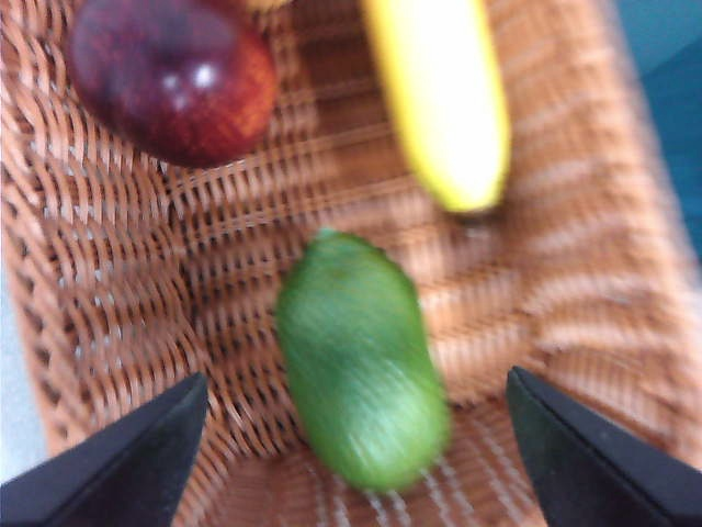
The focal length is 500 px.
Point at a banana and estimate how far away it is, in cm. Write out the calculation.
Location: (439, 94)
Endpoints: (390, 113), (502, 87)
Span in pixels = sqrt((502 - 390)**2 + (113 - 87)**2) = 115 px
Real span ~ 4.0 cm
Distance from the camera = focal length * real span / span in pixels = 500 * 4.0 / 115 = 17.4 cm
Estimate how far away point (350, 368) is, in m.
0.15
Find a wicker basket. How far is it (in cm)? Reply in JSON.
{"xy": [110, 307], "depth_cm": 16.4}
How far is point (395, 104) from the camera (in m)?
0.18
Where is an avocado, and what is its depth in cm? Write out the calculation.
Location: (360, 361)
Endpoints: (321, 231), (395, 489)
Span in pixels = sqrt((395 - 321)**2 + (489 - 231)**2) = 268 px
Real span ~ 8.6 cm
Distance from the camera = focal length * real span / span in pixels = 500 * 8.6 / 268 = 16.0 cm
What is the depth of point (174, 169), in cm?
20.0
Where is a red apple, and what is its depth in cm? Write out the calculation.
Location: (170, 78)
Endpoints: (71, 83), (276, 83)
Span in pixels = 276 - 71 = 205 px
Real span ~ 6.3 cm
Distance from the camera = focal length * real span / span in pixels = 500 * 6.3 / 205 = 15.4 cm
